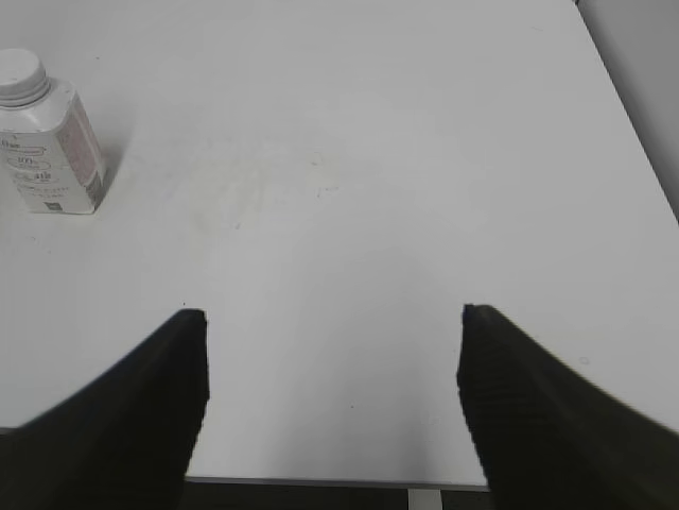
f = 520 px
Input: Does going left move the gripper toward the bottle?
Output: yes
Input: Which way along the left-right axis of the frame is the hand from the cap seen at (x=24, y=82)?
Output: right
